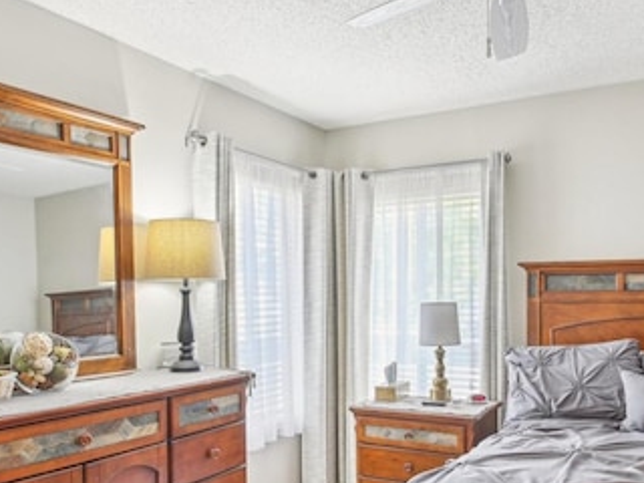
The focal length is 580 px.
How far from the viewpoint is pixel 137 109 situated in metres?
3.19

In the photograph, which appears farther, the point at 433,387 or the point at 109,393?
the point at 433,387

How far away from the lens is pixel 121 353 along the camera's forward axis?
294cm

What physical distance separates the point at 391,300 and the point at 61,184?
215 cm

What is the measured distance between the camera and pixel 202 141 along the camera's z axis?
11.3 ft

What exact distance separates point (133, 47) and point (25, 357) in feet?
5.37

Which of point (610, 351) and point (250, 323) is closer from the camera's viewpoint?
point (610, 351)

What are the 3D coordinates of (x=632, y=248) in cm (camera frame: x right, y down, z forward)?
(186, 4, 329)

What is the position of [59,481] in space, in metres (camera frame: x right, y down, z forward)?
(-0.92, 0.86, 2.09)

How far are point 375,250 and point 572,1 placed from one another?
6.75 feet

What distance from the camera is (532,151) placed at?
368 cm

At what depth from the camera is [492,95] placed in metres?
3.72

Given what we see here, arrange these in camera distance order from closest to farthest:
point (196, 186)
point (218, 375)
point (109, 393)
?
1. point (109, 393)
2. point (218, 375)
3. point (196, 186)

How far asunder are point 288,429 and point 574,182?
2.45m

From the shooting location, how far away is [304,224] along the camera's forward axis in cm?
417

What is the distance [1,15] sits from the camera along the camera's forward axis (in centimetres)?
268

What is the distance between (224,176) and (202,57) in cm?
62

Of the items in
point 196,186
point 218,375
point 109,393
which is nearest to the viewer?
point 109,393

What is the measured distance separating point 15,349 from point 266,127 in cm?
212

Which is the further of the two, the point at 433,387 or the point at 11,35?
the point at 433,387

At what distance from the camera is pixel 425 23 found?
2.76m

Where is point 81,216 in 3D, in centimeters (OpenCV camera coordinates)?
(-110, -10, 290)

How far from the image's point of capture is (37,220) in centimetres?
273
